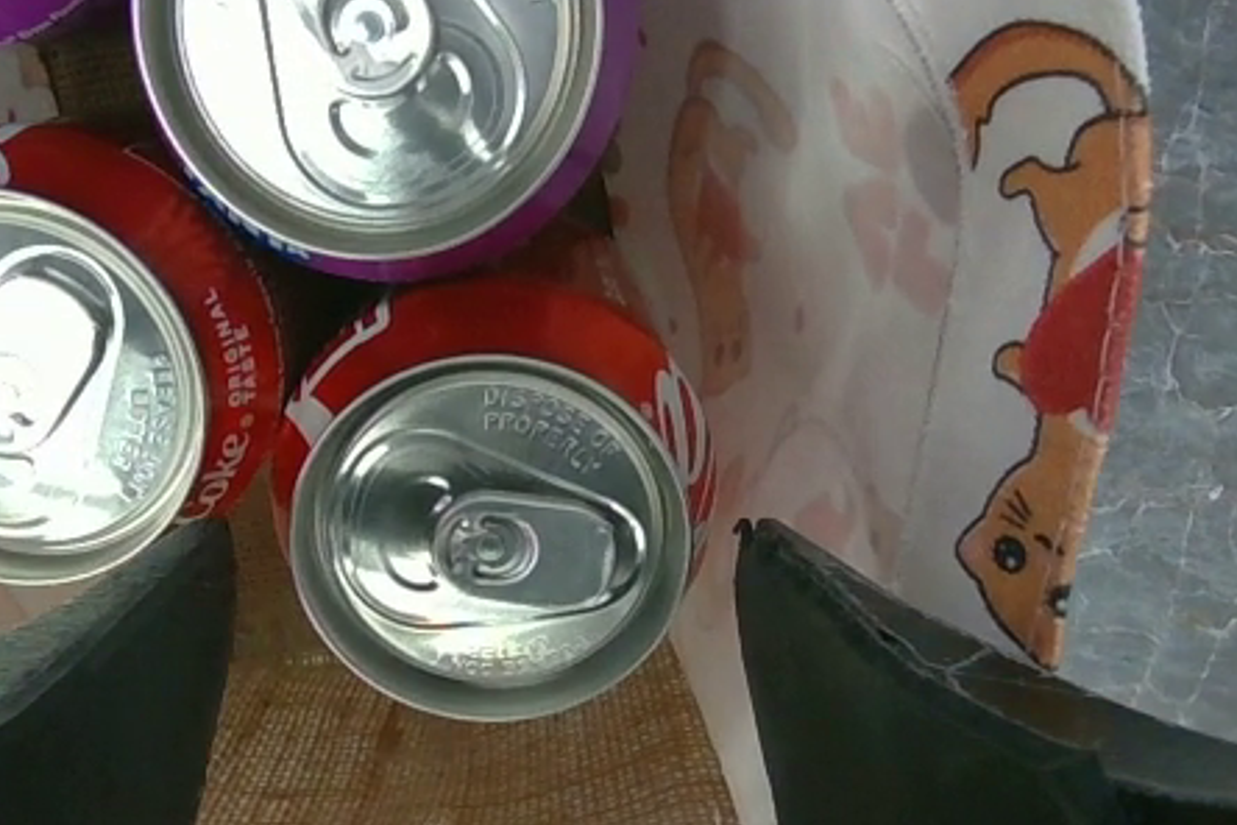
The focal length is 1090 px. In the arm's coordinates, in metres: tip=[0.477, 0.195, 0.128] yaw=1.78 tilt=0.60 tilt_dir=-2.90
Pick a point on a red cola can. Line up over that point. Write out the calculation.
Red cola can: at (491, 458)
Where the gripper would land: (482, 555)
Gap right in the image ~ 0.001 m
Gap up in the image ~ 0.015 m
Image right, in the arm's axes = (cos(yaw), sin(yaw)) = (cos(1.78), sin(1.78)) = (-0.208, 0.978)
Image up, in the arm's axes = (-sin(yaw), cos(yaw)) = (-0.978, -0.208)
Move = gap right * image right + gap up * image up = 0.001 * (-0.208, 0.978) + 0.015 * (-0.978, -0.208) = (-0.015, -0.002) m
Target = tip + move = (0.477, 0.195) + (-0.015, -0.002) = (0.462, 0.193) m
Distance to move = sqrt((-0.015)**2 + (-0.002)**2) = 0.015 m
Already lined up (within 0.02 m)? 0.015 < 0.02, so yes
